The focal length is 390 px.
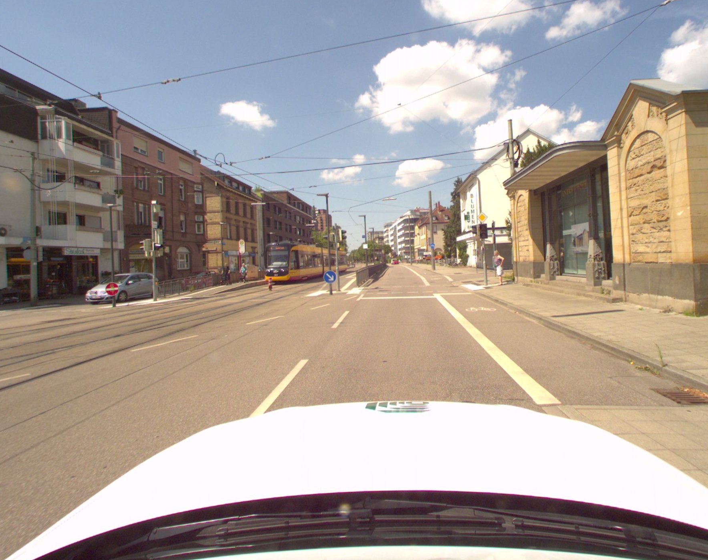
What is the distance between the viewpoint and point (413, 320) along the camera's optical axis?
32.7 ft

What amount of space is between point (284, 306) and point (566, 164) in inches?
432

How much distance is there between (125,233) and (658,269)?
124ft

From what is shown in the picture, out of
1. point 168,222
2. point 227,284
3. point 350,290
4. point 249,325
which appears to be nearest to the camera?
point 249,325

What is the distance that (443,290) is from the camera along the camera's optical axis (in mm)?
18707

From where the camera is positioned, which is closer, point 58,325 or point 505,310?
point 505,310

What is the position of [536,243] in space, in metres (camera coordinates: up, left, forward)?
(1.56, -7.99, 16.14)

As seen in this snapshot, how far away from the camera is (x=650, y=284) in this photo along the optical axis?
28.4 feet

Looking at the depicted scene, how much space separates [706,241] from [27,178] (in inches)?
1341

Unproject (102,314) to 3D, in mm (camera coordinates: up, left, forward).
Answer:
(-1259, 9821, 16657)

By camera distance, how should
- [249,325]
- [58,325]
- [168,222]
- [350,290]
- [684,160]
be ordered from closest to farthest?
[684,160] → [249,325] → [58,325] → [350,290] → [168,222]

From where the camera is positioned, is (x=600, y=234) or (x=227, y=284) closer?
(x=600, y=234)

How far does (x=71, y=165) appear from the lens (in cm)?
2743

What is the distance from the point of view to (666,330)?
6585mm

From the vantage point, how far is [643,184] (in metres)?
8.62

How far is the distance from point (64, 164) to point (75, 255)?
633 centimetres

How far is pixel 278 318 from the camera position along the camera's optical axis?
456 inches

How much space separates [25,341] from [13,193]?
68.1 feet

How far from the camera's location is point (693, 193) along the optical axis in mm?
7137

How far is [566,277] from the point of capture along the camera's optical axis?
46.0 ft

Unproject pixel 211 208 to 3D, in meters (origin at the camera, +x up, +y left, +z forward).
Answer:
(9.64, 18.80, 53.85)

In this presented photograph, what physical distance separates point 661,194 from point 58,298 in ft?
107
